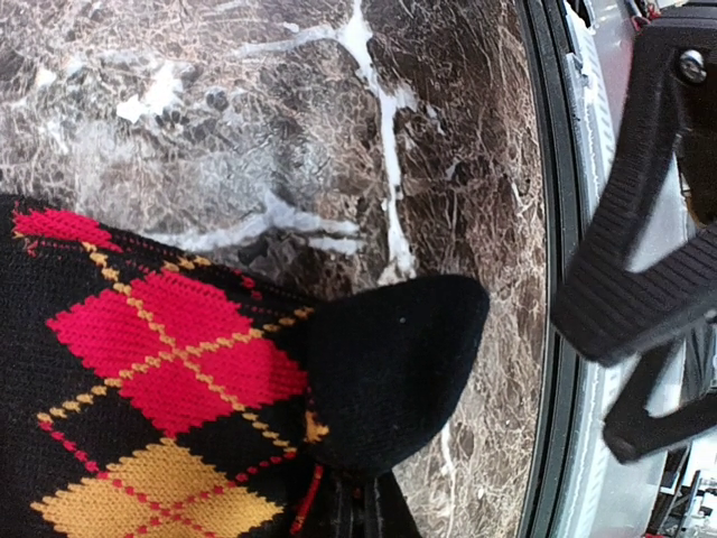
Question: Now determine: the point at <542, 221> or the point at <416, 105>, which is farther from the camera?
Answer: point at <542, 221>

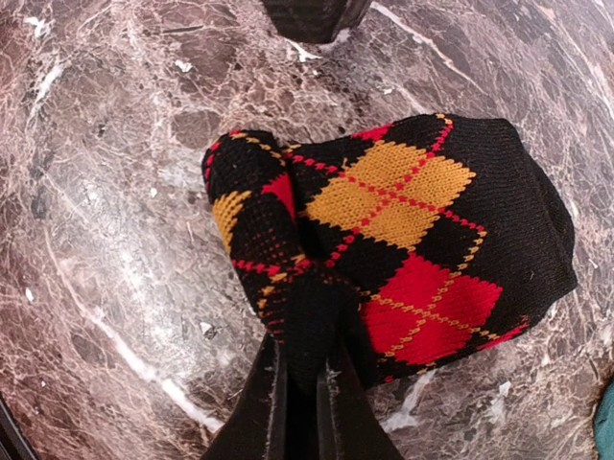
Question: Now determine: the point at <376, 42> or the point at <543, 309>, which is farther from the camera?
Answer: point at <376, 42>

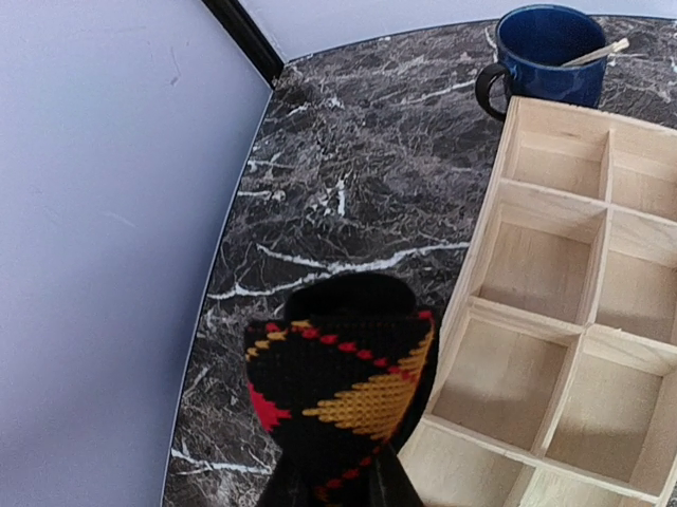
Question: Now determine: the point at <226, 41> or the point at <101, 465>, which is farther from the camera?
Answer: point at <226, 41>

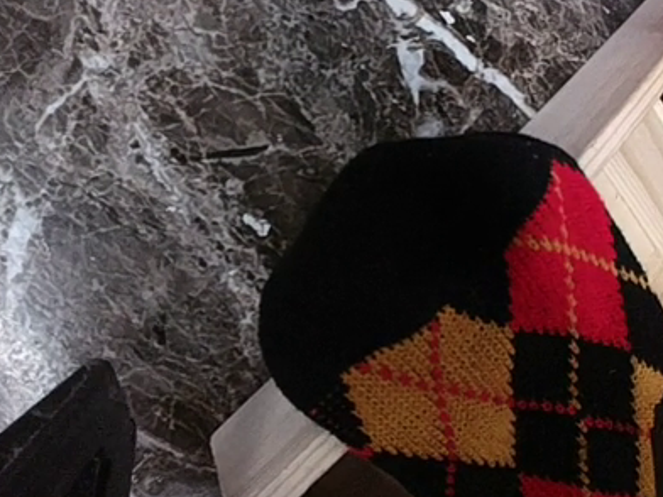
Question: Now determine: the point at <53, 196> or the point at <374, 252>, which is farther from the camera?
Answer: point at <53, 196>

